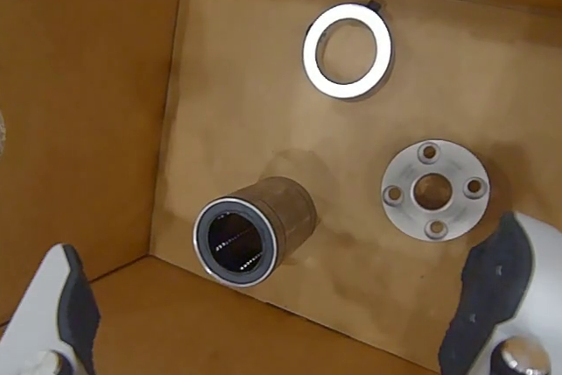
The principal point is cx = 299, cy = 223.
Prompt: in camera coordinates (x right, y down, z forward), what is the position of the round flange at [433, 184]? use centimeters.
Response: [8.4, -2.2, 23.3]

